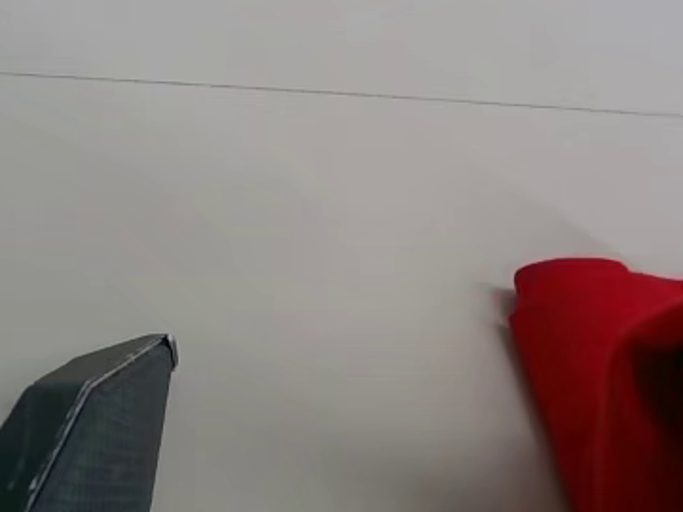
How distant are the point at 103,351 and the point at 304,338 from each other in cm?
3.6

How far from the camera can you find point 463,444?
0.364ft

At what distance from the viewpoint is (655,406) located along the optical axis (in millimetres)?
87

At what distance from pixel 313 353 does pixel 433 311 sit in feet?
0.081

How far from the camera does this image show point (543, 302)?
0.410ft

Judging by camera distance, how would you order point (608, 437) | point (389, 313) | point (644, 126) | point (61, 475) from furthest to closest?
1. point (644, 126)
2. point (389, 313)
3. point (608, 437)
4. point (61, 475)

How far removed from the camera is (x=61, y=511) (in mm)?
64

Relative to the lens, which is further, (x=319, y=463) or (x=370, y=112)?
(x=370, y=112)

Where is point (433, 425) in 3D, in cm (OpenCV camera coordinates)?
(1.4, 2.5, 11.1)

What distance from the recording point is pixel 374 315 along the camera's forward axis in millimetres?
121

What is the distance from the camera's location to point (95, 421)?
7.1 cm

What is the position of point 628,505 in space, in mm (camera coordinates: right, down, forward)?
(34, 30, 87)

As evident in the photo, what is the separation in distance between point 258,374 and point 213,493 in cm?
1.9

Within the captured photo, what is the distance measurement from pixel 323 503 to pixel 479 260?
0.059m

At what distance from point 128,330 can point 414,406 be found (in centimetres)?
4.4

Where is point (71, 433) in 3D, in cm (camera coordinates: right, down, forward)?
(-2.4, 1.6, 6.7)

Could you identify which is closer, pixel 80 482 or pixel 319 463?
pixel 80 482

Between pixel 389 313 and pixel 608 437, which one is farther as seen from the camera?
pixel 389 313

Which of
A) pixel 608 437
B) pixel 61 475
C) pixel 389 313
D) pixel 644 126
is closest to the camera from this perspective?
pixel 61 475

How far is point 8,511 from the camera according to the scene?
2.31 inches

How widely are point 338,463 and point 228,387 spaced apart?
0.060ft

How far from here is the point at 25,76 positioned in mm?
139

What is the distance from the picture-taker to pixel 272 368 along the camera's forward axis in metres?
0.108
